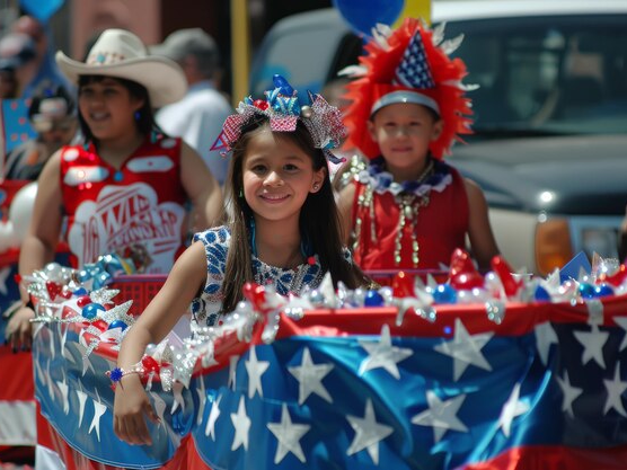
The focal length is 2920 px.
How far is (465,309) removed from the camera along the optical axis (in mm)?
7468

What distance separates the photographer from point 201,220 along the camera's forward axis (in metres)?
12.8

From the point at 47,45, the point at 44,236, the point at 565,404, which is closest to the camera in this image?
the point at 565,404

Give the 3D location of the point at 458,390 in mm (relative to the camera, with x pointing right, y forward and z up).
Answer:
(372, 7507, -400)

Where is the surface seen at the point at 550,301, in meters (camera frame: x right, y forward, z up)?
(0.61, 7.48, -0.17)

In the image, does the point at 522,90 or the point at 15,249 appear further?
the point at 522,90

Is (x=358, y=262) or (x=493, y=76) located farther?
(x=493, y=76)

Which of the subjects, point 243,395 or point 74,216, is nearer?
point 243,395

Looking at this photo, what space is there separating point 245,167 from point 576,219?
5243 millimetres

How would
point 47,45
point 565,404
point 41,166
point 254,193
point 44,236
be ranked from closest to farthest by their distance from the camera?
point 565,404 < point 254,193 < point 44,236 < point 41,166 < point 47,45

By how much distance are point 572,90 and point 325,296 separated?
9550 mm

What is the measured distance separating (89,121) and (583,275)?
4.95m

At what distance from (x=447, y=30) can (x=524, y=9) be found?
69 cm

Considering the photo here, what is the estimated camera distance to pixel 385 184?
12695 millimetres

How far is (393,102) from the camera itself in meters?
12.5

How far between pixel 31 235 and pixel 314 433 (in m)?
5.22

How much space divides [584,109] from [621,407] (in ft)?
31.1

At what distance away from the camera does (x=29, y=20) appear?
20.1 metres

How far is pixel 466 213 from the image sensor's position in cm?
1248

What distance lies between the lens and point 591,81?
17169 millimetres

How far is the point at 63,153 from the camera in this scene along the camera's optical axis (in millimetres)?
13018

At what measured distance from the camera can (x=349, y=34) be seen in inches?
744

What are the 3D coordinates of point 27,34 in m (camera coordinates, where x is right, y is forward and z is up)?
(-1.95, 19.91, 1.37)
